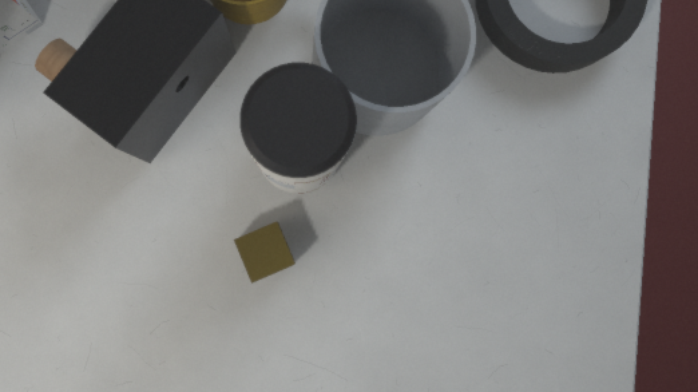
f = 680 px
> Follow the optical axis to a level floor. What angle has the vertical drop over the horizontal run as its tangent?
85 deg
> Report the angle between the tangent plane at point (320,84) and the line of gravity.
90 deg
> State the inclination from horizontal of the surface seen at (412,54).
0 deg
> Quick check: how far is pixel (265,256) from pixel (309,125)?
13cm
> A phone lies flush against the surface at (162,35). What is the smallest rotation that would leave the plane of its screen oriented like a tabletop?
0 deg
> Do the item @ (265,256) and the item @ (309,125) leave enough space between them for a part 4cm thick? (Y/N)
N
